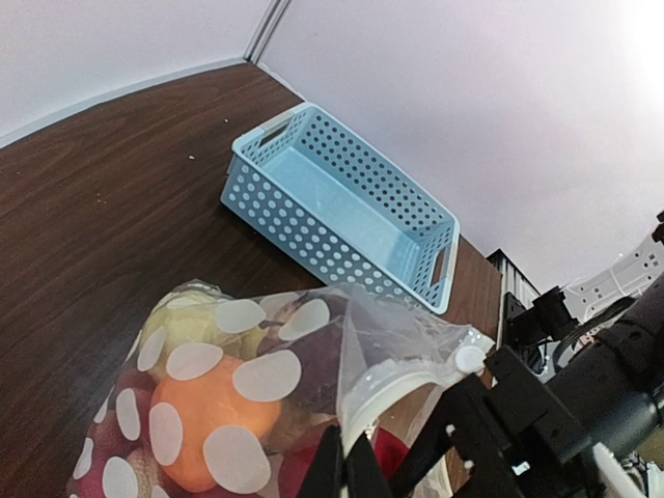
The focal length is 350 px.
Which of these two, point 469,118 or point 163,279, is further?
point 469,118

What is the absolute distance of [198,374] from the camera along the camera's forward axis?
163 millimetres

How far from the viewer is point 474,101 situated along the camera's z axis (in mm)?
575

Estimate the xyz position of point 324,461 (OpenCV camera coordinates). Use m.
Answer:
(-0.004, 0.047, 0.072)

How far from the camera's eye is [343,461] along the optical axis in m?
0.077

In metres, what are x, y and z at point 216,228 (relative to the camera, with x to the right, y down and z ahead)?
(-0.139, -0.034, 0.373)

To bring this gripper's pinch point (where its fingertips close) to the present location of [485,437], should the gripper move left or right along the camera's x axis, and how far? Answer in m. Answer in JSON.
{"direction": "right", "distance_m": 0.052}

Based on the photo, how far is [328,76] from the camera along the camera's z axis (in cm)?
64.9

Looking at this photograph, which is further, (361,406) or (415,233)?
(415,233)

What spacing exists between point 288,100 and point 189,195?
13.41 inches

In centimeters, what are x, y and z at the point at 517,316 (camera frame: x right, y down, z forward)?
(31.6, 10.3, 56.6)

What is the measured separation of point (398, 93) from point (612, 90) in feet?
1.382

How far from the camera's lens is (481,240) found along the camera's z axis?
2.427 feet

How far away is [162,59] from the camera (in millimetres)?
448

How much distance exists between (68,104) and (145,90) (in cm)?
12.3

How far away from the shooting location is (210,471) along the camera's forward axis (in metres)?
0.132

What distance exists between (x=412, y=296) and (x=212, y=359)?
241mm

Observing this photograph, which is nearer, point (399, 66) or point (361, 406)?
point (361, 406)

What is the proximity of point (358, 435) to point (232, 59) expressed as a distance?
73.9 centimetres

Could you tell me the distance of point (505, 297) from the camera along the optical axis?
25.11 inches

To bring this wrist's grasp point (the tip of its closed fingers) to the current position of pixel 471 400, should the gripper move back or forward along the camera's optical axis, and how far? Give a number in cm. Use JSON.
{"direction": "forward", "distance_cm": 3.4}

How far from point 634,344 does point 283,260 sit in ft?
1.147

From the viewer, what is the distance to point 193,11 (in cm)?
42.2

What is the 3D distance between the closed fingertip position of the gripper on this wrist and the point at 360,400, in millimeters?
13

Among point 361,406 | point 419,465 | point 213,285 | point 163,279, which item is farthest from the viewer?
point 213,285

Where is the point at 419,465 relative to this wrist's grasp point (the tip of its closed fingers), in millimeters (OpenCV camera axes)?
(34, 38, 41)

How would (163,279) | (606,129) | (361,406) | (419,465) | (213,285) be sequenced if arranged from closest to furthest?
(361,406) < (419,465) < (163,279) < (213,285) < (606,129)
